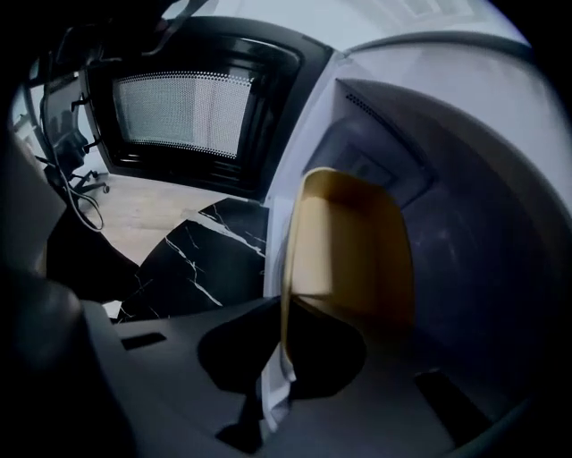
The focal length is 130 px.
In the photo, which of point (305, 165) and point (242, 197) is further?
point (242, 197)

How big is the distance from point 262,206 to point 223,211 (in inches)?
2.69

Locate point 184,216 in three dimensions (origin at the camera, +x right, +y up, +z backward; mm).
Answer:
(-164, 19, -186)

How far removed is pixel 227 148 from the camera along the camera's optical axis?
0.549 ft

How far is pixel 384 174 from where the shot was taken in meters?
0.175

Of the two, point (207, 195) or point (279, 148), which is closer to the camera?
point (279, 148)

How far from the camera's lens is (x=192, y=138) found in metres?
0.150

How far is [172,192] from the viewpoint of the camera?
189 millimetres

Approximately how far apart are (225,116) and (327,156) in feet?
0.457

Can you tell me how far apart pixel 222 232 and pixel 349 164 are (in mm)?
212

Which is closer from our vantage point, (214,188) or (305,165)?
(305,165)

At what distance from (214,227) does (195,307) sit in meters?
0.120

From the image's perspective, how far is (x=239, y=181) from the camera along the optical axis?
20.8 centimetres

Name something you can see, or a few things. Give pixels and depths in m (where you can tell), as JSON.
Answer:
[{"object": "yellow food container", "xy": [349, 260]}, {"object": "round black marble table", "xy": [205, 260], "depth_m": 0.174}]

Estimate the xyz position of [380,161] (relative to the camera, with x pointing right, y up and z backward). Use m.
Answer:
(0.132, 0.095, -0.156)

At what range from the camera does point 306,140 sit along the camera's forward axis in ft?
0.456

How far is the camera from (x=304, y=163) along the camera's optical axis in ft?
0.533

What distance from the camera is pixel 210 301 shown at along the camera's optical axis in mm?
155
